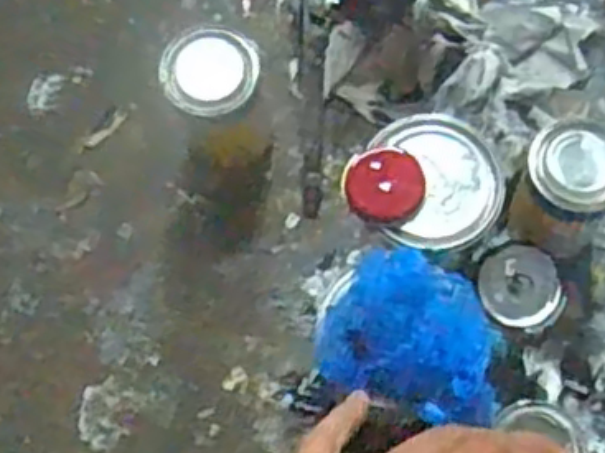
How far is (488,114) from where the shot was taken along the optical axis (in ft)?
2.471

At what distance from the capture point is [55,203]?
2.728ft

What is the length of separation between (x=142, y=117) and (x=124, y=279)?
0.146 m

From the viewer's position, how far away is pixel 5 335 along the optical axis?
0.804 meters

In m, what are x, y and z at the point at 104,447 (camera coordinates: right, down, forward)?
(-0.153, 0.172, 0.761)

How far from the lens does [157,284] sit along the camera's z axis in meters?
0.804

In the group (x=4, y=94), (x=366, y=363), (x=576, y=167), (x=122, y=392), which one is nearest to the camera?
(x=366, y=363)

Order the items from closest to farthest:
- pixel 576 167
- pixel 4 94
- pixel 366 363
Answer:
pixel 366 363 < pixel 576 167 < pixel 4 94

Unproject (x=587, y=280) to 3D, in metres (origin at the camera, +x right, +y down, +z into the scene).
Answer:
(0.240, 0.046, 0.779)

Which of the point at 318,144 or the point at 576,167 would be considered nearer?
the point at 576,167

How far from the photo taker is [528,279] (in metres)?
0.717

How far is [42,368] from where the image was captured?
2.586 ft

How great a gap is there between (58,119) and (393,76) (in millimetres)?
299

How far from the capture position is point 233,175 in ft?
2.701

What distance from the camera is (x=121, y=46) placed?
2.858 ft

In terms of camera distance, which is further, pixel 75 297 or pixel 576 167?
pixel 75 297

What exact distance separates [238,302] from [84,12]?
315 millimetres

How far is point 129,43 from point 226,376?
31.9 cm

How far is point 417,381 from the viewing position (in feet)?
2.001

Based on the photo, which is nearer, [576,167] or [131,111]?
[576,167]

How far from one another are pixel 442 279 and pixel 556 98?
24.3 cm

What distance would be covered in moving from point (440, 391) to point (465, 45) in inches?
12.35

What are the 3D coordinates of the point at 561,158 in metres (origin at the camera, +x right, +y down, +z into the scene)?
(0.189, -0.049, 0.674)
